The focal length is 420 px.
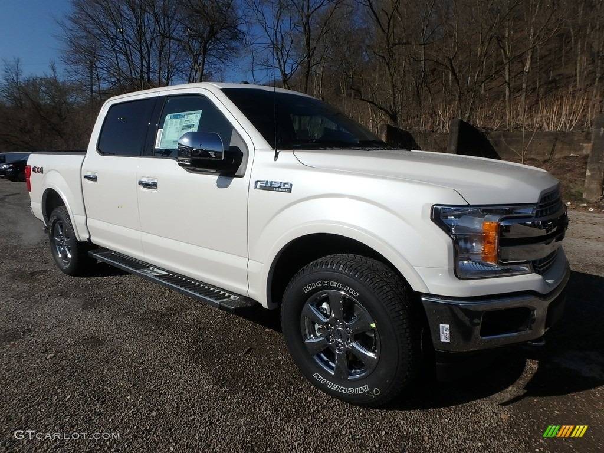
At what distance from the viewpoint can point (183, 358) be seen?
3.02m

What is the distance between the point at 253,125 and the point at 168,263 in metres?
1.40

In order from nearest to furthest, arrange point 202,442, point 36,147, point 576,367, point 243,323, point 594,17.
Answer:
point 202,442, point 576,367, point 243,323, point 594,17, point 36,147

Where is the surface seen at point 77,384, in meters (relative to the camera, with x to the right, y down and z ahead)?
(-1.44, 1.01, 2.69)

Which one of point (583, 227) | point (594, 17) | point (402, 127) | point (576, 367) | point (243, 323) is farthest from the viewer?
point (594, 17)

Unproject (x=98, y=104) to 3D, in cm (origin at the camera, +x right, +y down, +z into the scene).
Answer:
(-1154, -690, 2377)

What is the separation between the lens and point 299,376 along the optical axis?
2824 millimetres

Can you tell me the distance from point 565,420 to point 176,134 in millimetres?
3357

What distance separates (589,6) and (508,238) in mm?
19767

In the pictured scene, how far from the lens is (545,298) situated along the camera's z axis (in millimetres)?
2178

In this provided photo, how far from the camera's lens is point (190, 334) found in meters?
3.41

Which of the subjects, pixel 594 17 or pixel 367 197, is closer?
pixel 367 197

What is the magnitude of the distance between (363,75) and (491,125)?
4927mm

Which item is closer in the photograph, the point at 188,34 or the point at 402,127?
the point at 402,127

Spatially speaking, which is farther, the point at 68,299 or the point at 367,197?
the point at 68,299

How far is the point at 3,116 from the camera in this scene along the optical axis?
40.5 m

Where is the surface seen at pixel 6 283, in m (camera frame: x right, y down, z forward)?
(-3.30, 0.64, 4.70)

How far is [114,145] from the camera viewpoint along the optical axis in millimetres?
4242

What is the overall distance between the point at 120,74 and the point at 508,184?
24.1 metres

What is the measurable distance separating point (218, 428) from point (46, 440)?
0.89 meters

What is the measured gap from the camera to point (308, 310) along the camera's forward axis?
8.49 ft

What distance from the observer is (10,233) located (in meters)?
7.39

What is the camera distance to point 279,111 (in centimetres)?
339
